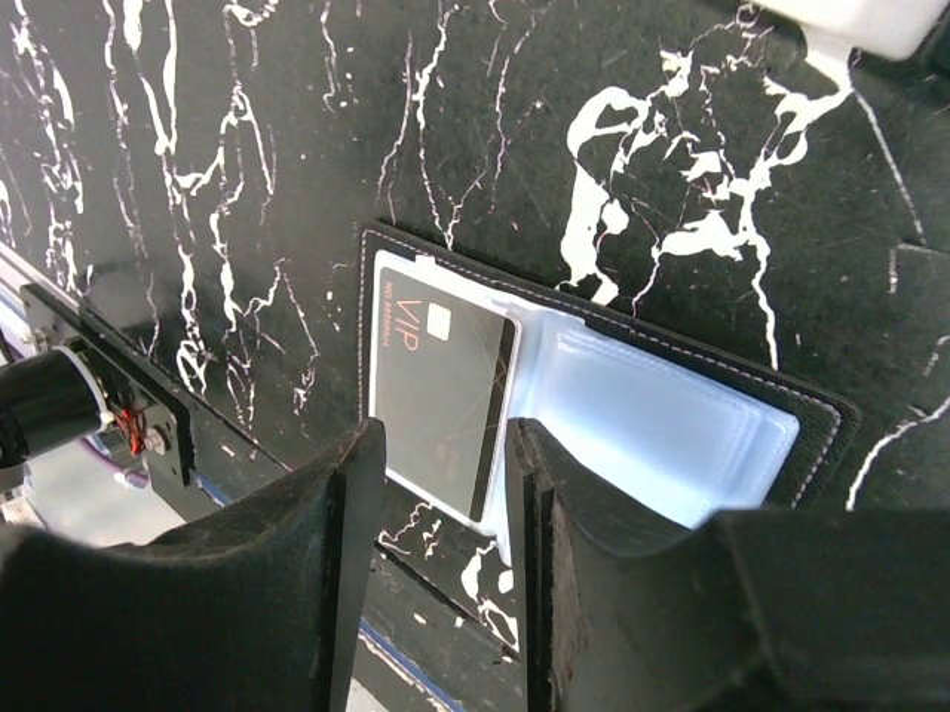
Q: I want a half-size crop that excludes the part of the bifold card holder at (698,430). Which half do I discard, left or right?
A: right
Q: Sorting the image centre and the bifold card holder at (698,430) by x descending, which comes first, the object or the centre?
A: the object
